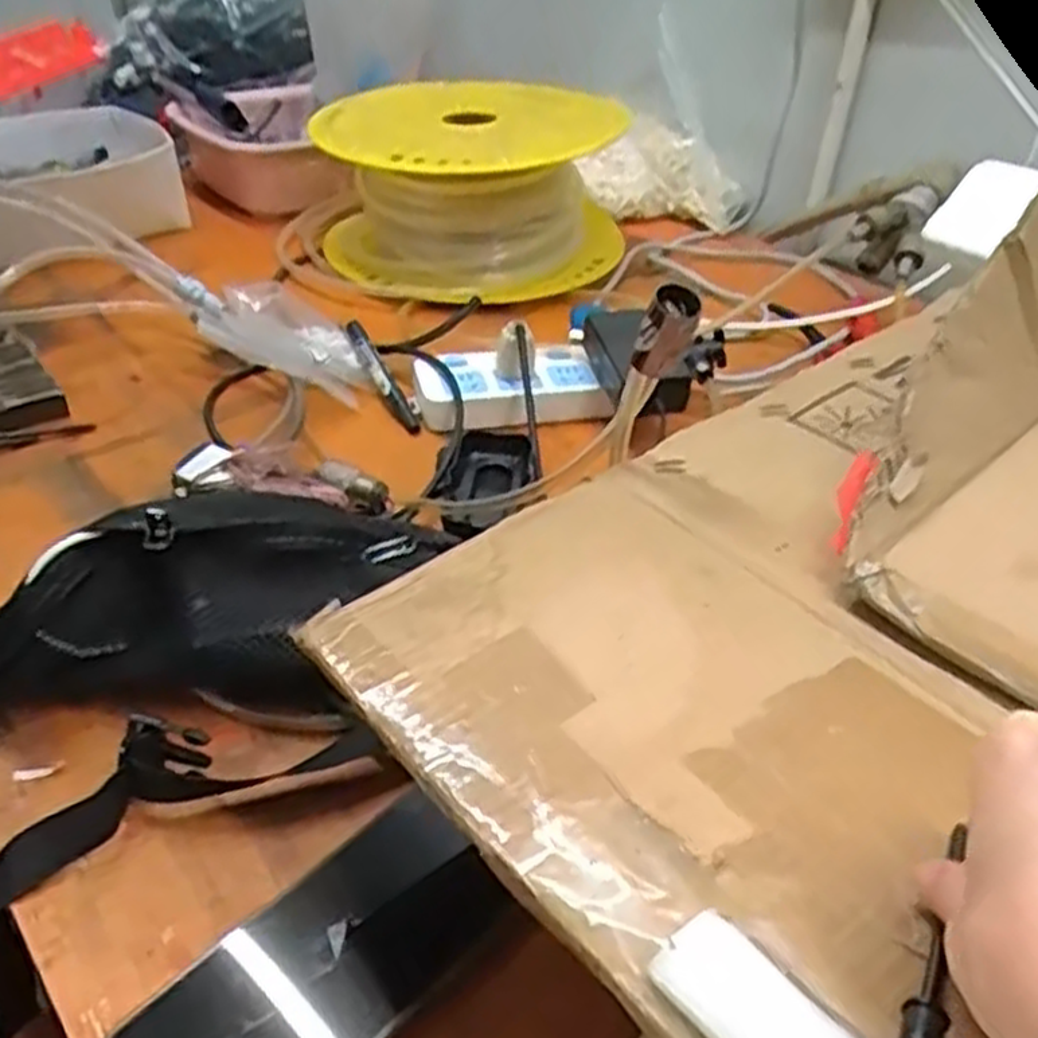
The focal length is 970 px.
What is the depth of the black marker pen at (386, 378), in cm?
75.1
